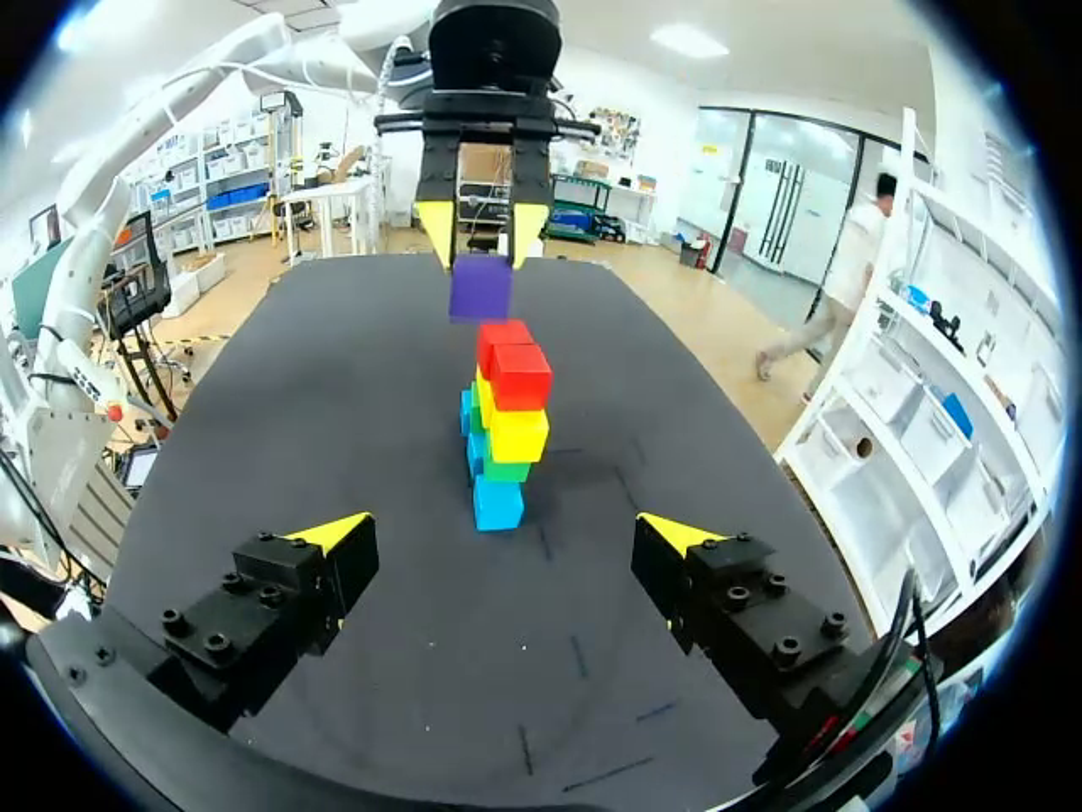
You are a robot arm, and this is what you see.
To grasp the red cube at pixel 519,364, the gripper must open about 34 mm.
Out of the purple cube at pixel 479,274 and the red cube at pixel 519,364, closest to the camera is the purple cube.
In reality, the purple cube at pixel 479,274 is 30 mm wide.
